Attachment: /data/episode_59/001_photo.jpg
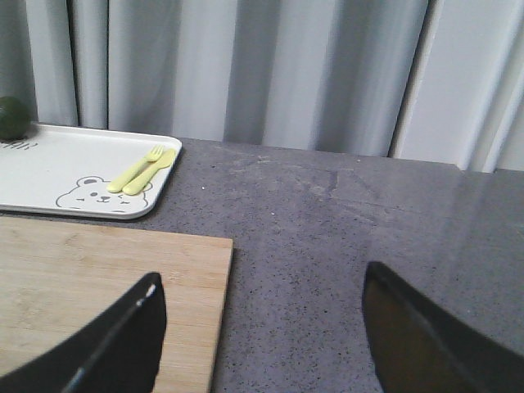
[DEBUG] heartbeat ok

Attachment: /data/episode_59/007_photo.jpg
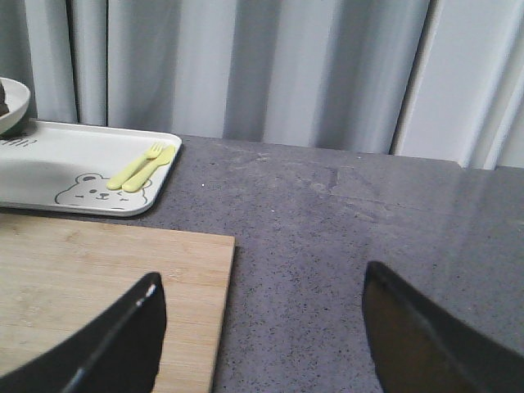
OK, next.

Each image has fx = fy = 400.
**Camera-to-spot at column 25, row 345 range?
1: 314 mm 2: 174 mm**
1

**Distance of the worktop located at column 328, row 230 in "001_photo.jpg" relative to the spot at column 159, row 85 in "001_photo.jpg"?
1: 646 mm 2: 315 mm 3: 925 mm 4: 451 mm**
4

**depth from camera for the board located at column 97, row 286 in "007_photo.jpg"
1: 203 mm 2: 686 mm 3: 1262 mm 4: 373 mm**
4

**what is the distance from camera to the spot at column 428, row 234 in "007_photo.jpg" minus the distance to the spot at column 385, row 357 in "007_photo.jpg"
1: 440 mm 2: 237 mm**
1

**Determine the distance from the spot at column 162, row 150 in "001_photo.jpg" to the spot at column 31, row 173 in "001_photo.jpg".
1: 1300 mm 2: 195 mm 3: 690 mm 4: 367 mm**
2

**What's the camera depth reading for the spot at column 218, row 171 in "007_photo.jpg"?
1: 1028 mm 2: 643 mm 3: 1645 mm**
2

